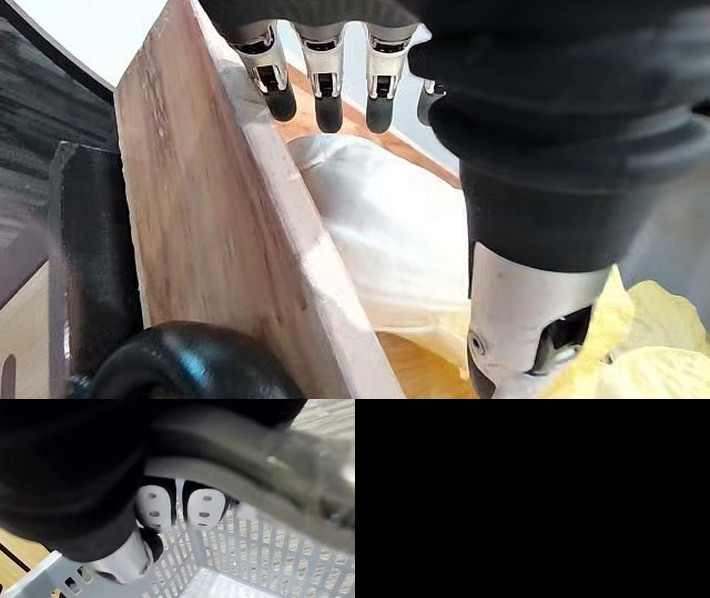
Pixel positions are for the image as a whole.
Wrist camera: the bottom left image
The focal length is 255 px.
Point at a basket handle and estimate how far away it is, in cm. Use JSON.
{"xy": [314, 484], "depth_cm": 5.9}
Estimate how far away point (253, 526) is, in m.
0.280
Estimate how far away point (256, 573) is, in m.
0.323
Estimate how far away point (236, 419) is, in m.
0.065
